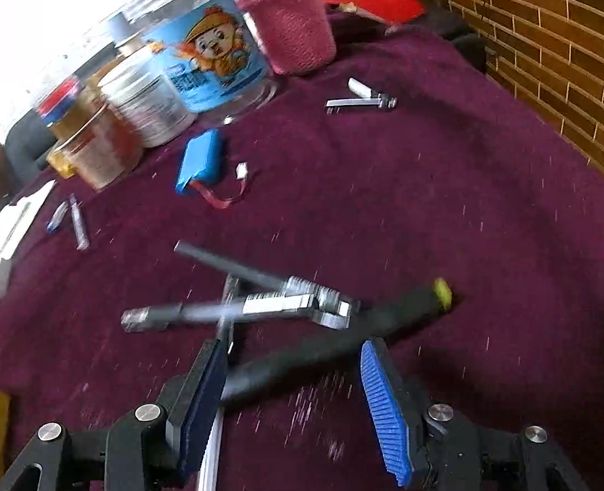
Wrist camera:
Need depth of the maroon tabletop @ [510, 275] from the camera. 142 millimeters.
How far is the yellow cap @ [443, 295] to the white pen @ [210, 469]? 138 millimeters.
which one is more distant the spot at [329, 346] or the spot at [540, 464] The spot at [329, 346].
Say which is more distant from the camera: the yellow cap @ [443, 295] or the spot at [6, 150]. The spot at [6, 150].
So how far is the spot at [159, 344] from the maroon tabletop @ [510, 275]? 203 millimeters.
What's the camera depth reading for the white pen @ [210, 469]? 134 millimeters.
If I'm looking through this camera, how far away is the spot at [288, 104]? 300 millimeters.
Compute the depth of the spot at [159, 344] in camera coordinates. 195 millimeters.
